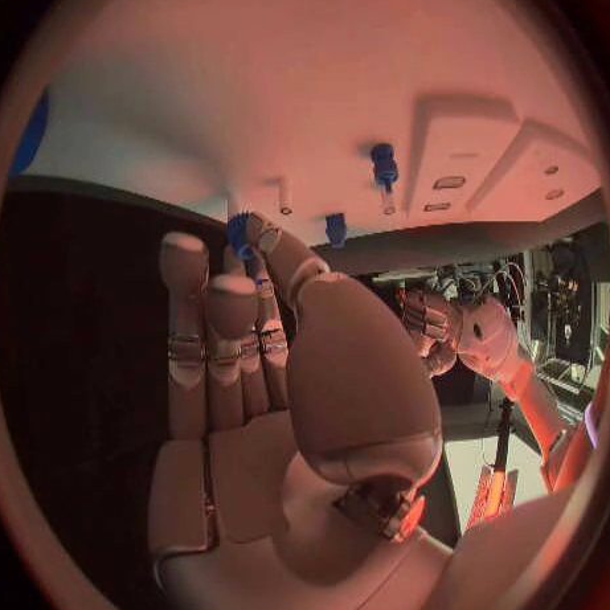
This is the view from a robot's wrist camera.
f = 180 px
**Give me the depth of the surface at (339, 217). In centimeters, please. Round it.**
16 cm

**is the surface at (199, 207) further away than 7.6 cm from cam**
yes

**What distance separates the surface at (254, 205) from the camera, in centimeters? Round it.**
13 cm

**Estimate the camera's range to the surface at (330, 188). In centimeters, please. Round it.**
12 cm

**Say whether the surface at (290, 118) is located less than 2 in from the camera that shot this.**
no

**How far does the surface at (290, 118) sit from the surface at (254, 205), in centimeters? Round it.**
8 cm

